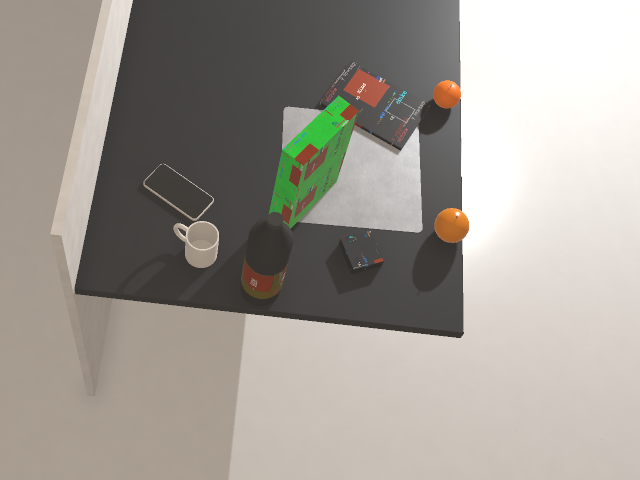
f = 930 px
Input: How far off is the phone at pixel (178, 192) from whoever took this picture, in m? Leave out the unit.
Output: 2.08
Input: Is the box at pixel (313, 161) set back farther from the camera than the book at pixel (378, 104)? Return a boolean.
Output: False
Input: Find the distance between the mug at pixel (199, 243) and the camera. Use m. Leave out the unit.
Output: 2.03
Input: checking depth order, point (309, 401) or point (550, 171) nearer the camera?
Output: point (309, 401)
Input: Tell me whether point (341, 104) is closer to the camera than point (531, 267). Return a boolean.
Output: True
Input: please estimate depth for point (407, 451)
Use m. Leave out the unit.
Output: 2.60
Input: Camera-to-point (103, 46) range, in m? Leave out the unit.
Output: 1.93
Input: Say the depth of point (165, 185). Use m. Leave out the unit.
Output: 2.08
